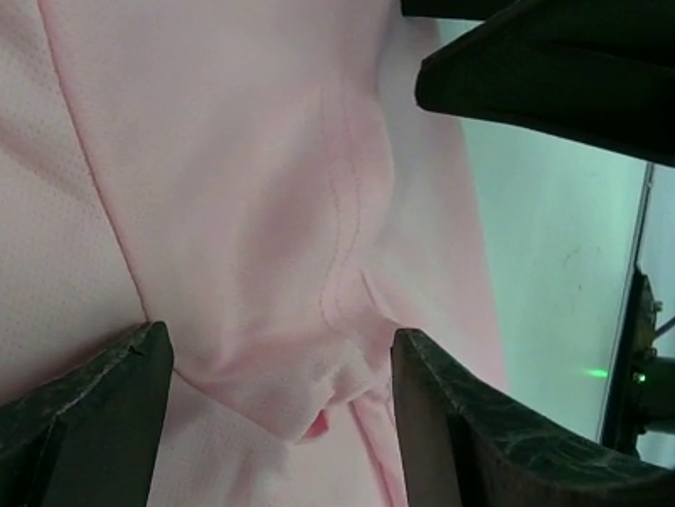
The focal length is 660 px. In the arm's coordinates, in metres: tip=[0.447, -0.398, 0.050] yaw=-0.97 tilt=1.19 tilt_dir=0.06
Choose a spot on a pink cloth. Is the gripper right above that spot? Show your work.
Pink cloth: at (96, 96)
Going straight down, the gripper lands at: (217, 338)
Error right in the image ≈ -0.035 m
Error up in the image ≈ 0.052 m
Image right, in the arm's axes = (cos(yaw), sin(yaw)) = (cos(-0.97), sin(-0.97)) = (0.565, -0.825)
Image up, in the arm's axes = (-sin(yaw), cos(yaw)) = (0.825, 0.565)
Move = error right × image right + error up × image up = -0.035 × (0.565, -0.825) + 0.052 × (0.825, 0.565) = (0.023, 0.058) m
New position = tip + move = (0.447, -0.398) + (0.023, 0.058) = (0.470, -0.340) m
Length of the move = √(0.023² + 0.058²) = 0.062 m
Lined up (within 0.02 m)? 0.062 ≥ 0.02, so no
